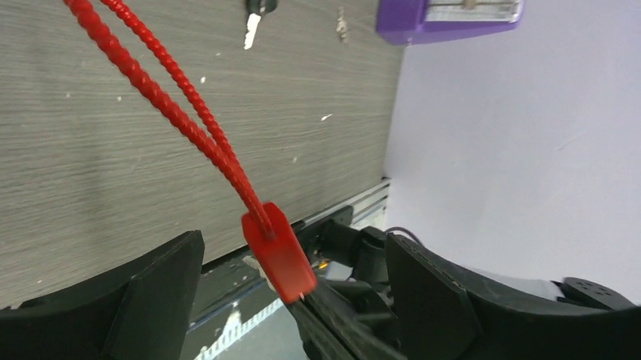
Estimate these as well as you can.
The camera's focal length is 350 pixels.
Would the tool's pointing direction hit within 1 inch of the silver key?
No

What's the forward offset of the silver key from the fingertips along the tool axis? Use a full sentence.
The remaining forward travel before the fingers are even with the silver key is 10.6 inches.

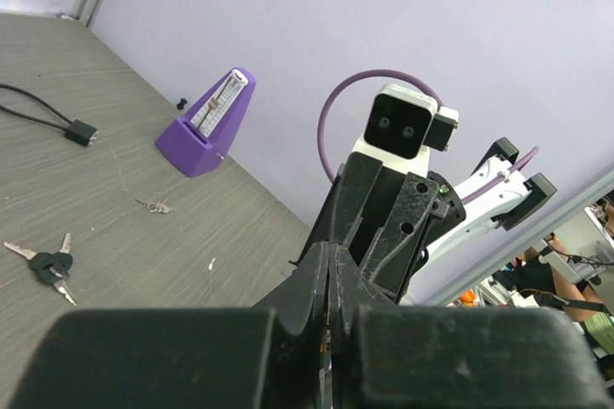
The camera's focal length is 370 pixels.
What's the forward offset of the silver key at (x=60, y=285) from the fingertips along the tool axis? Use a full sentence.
The remaining forward travel before the fingers are even with the silver key at (x=60, y=285) is 4.2 inches.

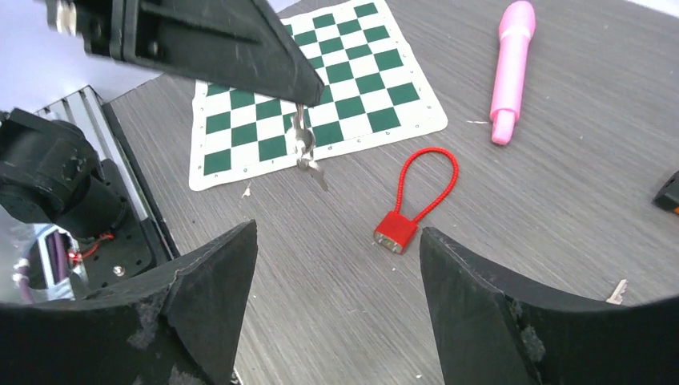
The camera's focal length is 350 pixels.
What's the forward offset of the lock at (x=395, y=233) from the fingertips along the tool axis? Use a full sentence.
The remaining forward travel before the fingers are even with the lock at (x=395, y=233) is 4.1 inches.

